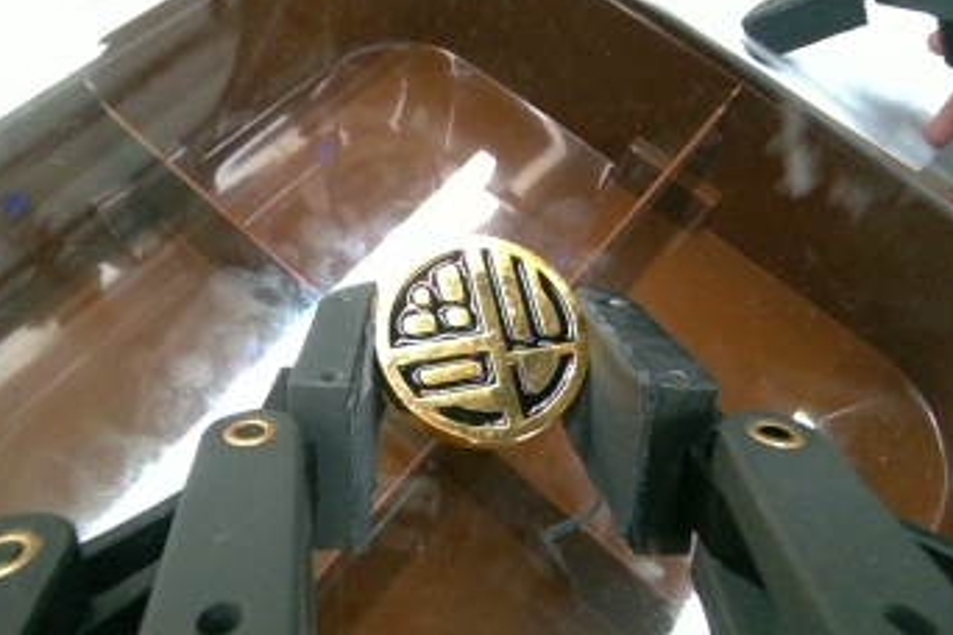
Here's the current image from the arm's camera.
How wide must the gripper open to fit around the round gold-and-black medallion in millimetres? Around 31 mm.
